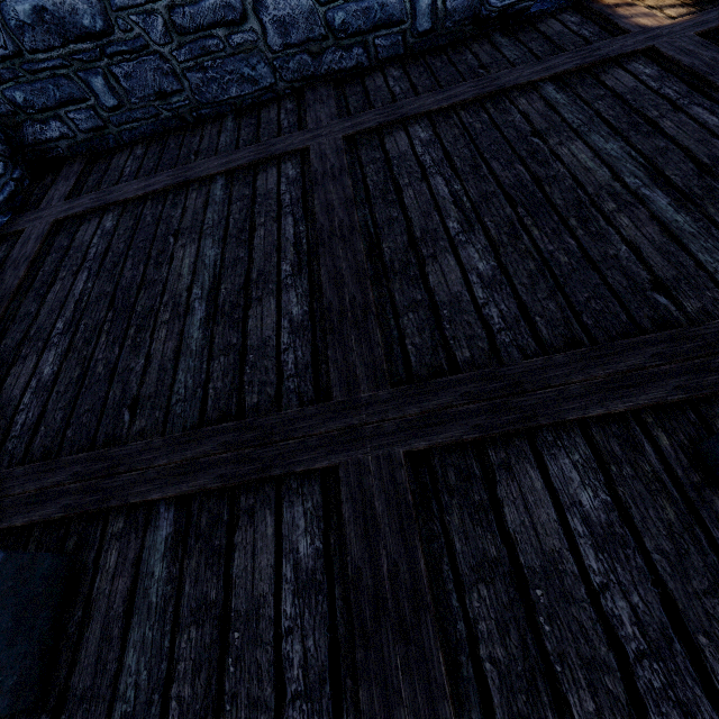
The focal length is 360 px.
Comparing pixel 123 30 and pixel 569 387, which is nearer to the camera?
pixel 569 387

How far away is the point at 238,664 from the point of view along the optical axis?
4.56ft

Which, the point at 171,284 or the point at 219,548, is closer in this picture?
the point at 219,548

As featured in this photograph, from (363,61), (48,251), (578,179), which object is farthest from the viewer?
(363,61)

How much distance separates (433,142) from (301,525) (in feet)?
9.92

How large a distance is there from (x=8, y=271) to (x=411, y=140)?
3.79m

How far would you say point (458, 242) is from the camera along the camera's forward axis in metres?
2.32

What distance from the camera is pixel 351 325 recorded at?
2109 mm

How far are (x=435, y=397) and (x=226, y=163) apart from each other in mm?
3163

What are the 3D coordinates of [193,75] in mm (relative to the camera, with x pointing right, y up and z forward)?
(-1798, 3078, 3900)

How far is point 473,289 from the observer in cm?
211

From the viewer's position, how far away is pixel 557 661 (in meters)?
1.21

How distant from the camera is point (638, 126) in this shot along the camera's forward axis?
100 inches

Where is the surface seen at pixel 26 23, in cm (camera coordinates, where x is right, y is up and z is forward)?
(-317, 320, 342)

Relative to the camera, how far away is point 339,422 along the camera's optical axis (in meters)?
1.80

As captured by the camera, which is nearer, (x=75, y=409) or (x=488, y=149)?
(x=75, y=409)

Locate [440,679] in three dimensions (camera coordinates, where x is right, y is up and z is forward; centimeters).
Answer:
(28, -109, 122)

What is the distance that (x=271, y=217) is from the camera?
290cm

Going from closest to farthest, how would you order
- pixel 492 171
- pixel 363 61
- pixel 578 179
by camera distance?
pixel 578 179 < pixel 492 171 < pixel 363 61

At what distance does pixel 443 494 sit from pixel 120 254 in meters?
3.22

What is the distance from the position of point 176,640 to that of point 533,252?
2624 millimetres

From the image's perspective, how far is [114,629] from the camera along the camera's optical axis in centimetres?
155

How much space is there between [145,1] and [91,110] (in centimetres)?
132
